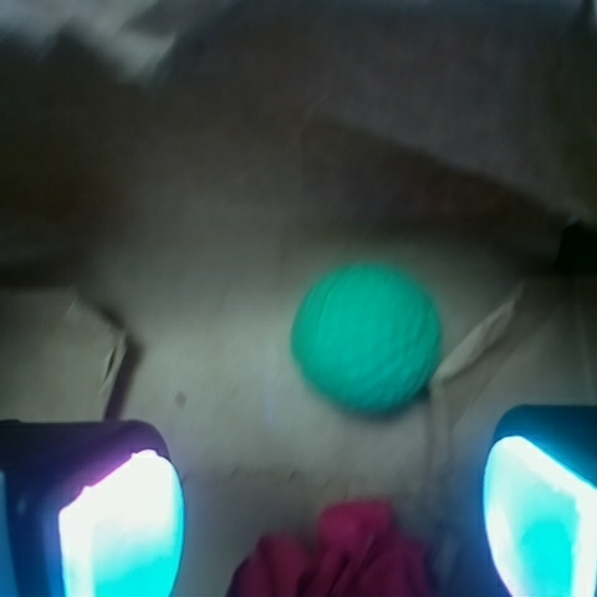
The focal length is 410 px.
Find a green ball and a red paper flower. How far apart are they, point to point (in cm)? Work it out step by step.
Green ball: at (366, 337), depth ≈ 10.1 cm
Red paper flower: at (335, 552), depth ≈ 9.8 cm
Gap in the image plane ≈ 5.3 cm
Depth gap = 10.1 - 9.8 = 0.3 cm
Total distance = sqrt(gap in the image plane^2 + depth gap^2) = sqrt(5.3^2 + 0.3^2) = 5.3 cm
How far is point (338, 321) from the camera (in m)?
0.103
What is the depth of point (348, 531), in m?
0.100
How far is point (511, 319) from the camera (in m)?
0.130
